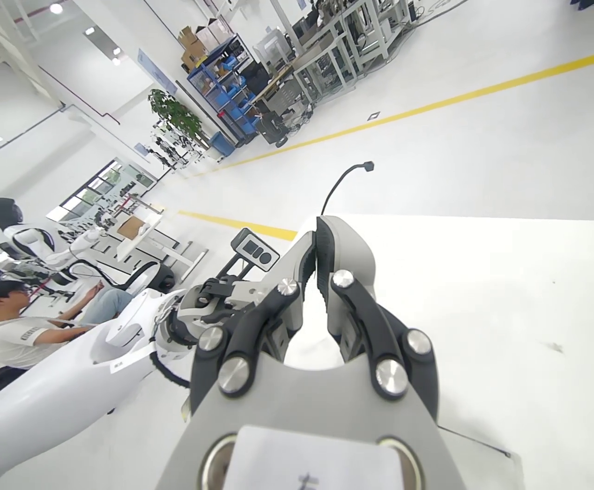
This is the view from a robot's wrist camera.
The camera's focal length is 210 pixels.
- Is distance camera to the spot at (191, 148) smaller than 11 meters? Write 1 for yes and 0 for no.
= 1
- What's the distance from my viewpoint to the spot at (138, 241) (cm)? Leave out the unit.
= 207.1
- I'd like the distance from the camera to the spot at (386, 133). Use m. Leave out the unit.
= 1.975
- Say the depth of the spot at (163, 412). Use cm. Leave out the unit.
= 141.1
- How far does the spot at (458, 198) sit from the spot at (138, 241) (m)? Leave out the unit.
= 2.751
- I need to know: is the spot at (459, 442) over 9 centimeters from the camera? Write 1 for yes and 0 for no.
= 1
